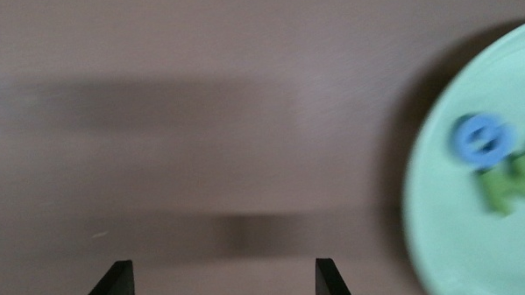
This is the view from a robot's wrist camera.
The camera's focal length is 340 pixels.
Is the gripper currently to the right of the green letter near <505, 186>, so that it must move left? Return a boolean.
False
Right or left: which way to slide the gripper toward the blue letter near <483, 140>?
Looks like right.
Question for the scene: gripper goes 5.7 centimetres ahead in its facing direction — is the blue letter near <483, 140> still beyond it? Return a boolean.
False
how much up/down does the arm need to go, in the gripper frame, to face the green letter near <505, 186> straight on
A correction of 3 centimetres up.
